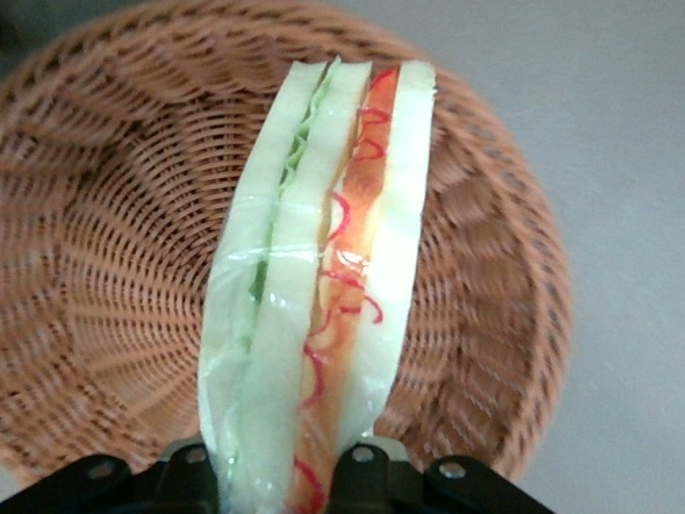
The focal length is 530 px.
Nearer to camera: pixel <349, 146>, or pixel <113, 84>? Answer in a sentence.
Checking pixel <349, 146> against pixel <113, 84>, the one with less depth is pixel <349, 146>.

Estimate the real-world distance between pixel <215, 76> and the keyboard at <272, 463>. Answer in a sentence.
I don't see any keyboard in this image.

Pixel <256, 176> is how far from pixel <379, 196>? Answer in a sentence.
In the real scene, pixel <379, 196> and pixel <256, 176> are separated by 3.5 cm, point to point.

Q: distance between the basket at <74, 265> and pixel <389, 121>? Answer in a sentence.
The segment joining the basket at <74, 265> and pixel <389, 121> has a length of 20.7 cm.

